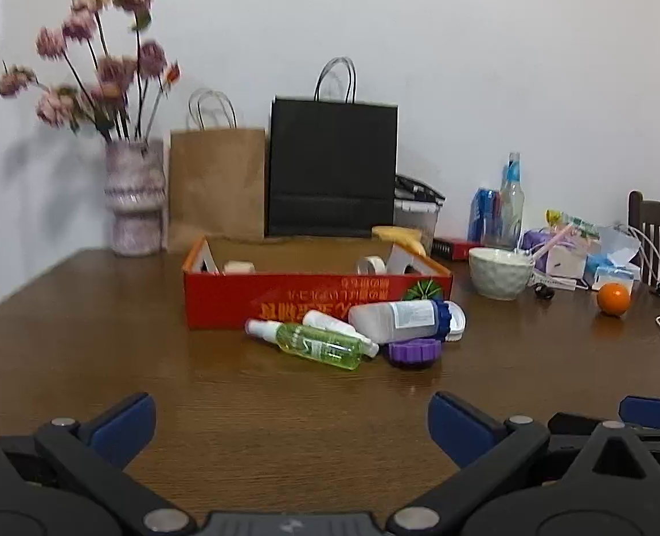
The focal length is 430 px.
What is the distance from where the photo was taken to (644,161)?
3.607 ft

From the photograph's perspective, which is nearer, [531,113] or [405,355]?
[405,355]

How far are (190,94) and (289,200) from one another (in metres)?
0.337

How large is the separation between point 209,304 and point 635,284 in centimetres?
100.1

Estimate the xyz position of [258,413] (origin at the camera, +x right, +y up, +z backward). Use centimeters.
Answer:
(-5.7, -12.0, -33.5)

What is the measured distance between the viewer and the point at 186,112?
866 mm

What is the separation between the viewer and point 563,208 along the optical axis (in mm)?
1085

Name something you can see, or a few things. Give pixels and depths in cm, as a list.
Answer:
- red cardboard box (273, 298): 49.1 cm
- green spray bottle (320, 347): 41.9 cm
- brown wooden table (66, 344): 41.0 cm

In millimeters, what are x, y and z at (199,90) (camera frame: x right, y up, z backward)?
(-279, 395, -858)

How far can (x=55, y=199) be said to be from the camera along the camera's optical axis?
2.808 feet

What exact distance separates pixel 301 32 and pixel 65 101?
52.5 cm

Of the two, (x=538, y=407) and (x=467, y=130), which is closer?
(x=538, y=407)

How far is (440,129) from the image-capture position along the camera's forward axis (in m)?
0.973

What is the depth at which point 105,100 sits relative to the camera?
0.656 m

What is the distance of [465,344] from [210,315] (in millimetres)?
308

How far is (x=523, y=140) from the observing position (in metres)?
1.014

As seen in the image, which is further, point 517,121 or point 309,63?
point 517,121

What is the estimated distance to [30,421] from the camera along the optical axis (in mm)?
273
